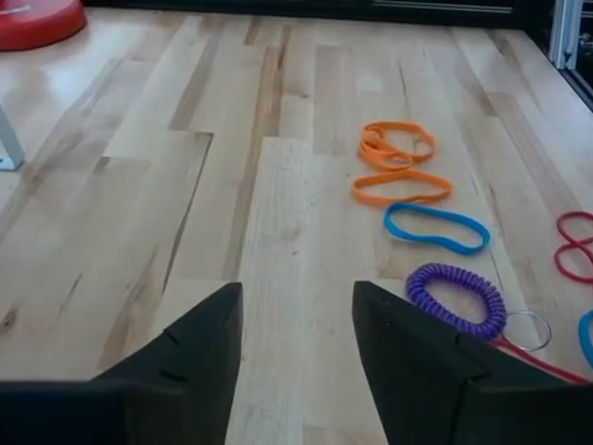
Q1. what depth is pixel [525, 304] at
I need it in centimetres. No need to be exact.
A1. Roughly 25 centimetres.

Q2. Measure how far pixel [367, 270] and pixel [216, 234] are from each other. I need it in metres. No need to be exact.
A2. Roughly 0.10 metres.

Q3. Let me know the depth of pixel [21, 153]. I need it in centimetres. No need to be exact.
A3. Roughly 30 centimetres.

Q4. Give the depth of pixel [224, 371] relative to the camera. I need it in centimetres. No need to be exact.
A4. Roughly 8 centimetres.

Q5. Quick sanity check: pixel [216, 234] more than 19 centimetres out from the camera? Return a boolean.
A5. True

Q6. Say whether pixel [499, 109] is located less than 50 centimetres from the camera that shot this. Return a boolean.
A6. True

